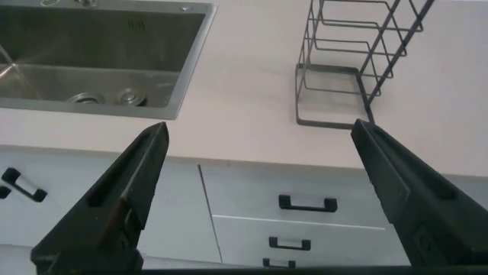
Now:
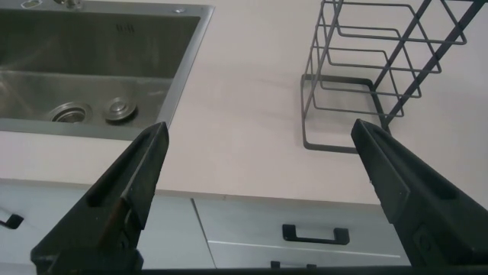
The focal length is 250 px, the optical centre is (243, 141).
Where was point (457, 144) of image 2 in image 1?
[430, 122]
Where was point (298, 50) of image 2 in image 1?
[292, 44]
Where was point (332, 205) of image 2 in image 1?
[320, 168]
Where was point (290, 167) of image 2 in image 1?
[285, 139]
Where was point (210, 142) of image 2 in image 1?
[215, 119]
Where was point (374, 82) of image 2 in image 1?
[359, 69]
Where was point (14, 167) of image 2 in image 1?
[48, 139]
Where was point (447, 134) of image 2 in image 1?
[422, 113]
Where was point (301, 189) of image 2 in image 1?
[294, 156]
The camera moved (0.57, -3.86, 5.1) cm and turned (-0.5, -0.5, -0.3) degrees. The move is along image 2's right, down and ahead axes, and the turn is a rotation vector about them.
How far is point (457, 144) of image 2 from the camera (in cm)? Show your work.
Same point in image 1: (430, 122)
Lens distortion: small
Without the rotation = (430, 122) rotated by (0.5, 0.5, 0.3) degrees = (434, 121)
Shift in x = 434 − 457 = -23 px
Pixels from centre = 434 − 243 = 191 px
Depth = (focal length × move right − pixels from centre × move ahead) / shift = (250 × 0.57 − 191 × 5.1) / (-23) = (142.5 − 974.1) / (-23) = -831.6 / (-23) = 36.2 cm
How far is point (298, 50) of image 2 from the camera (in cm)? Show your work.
Same point in image 1: (292, 44)
Lens distortion: small
Without the rotation = (292, 44) rotated by (0.5, 0.5, 0.3) degrees = (295, 42)
Shift in y = 42 − 50 = -8 px, too small to triangulate
Depth by eye ≈ 49.5 cm
